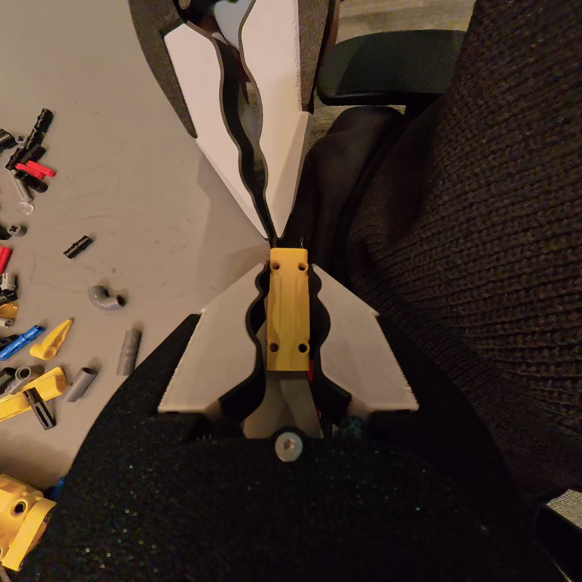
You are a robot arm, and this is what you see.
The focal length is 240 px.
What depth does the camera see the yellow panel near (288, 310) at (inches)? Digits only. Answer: 5.6
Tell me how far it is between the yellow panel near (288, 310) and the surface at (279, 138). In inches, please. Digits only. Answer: 3.5
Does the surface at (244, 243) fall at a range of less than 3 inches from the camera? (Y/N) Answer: N.
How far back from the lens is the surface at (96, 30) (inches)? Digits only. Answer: 7.4
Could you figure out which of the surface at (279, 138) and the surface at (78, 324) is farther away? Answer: surface at (78, 324)
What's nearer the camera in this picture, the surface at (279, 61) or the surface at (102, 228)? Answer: surface at (279, 61)
